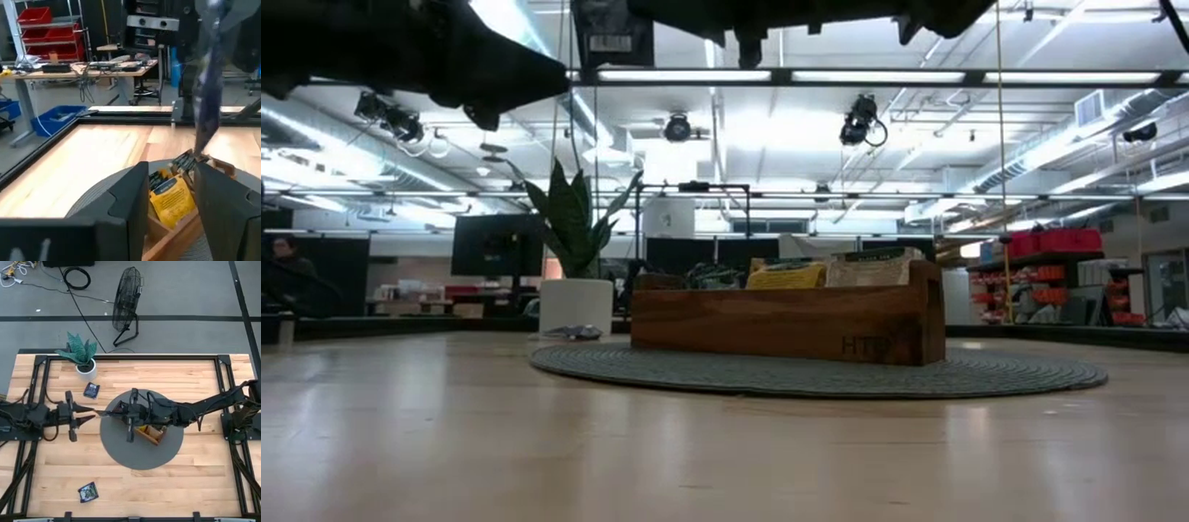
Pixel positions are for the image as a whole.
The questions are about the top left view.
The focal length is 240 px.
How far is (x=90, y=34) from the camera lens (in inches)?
189.68

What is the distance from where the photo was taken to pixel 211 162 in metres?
0.373

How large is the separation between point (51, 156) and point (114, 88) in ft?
11.571

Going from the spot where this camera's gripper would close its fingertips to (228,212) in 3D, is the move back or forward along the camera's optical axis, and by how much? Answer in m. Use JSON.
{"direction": "back", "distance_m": 0.040}

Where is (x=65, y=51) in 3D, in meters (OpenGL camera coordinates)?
(-1.207, 1.478, -4.531)

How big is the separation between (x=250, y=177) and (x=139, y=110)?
499 mm

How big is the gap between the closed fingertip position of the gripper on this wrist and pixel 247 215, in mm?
51

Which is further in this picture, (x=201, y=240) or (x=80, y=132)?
(x=80, y=132)

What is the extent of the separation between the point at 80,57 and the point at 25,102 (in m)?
2.066

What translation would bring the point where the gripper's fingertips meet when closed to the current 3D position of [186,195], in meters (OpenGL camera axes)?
(0.062, -0.075, -0.226)

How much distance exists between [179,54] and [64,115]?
3.099m

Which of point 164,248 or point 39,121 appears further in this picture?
point 39,121

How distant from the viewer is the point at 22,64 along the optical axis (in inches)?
98.54

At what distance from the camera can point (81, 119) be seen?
2.569 feet

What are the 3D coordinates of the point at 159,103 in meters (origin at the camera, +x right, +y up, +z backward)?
(0.422, 0.395, -3.402)

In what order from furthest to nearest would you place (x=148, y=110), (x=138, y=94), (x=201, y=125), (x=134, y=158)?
(x=138, y=94) > (x=148, y=110) > (x=134, y=158) > (x=201, y=125)

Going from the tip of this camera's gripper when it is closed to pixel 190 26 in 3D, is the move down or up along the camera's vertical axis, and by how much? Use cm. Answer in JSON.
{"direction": "up", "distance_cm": 10.5}

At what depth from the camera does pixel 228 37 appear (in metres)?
0.137

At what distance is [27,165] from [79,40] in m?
4.472

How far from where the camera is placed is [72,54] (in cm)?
452.5

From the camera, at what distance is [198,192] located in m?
0.098

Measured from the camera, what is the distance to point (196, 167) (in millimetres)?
101

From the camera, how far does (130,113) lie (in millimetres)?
785

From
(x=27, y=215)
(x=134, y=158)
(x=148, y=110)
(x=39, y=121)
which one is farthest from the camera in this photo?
(x=39, y=121)

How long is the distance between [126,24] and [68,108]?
3.110 metres

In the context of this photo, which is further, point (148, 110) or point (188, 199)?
point (148, 110)

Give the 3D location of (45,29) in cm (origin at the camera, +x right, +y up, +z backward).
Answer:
(-158.8, 191.7, -459.4)
